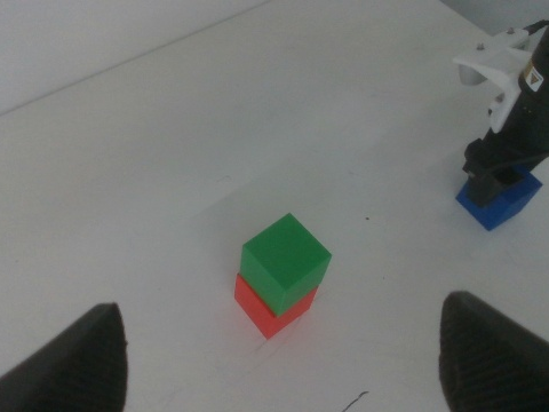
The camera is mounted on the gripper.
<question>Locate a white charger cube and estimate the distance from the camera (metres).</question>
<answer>I don't see a white charger cube.</answer>
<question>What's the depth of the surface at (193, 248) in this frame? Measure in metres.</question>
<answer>0.529m.</answer>
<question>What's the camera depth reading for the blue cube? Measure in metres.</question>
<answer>0.523m.</answer>
